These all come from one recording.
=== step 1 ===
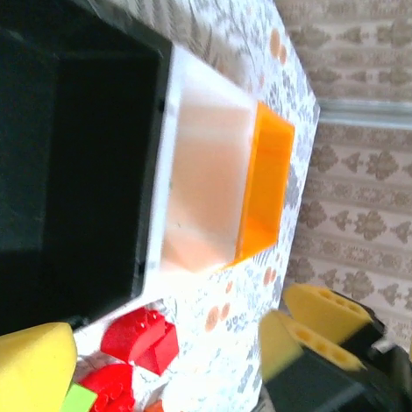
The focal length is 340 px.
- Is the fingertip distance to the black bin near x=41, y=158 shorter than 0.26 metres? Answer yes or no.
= Yes
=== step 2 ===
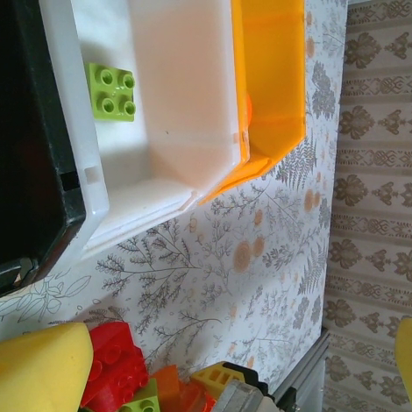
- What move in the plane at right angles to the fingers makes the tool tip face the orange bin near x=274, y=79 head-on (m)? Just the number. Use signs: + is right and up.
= [0.031, 0.044]
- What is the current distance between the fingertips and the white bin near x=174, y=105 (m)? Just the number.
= 0.186
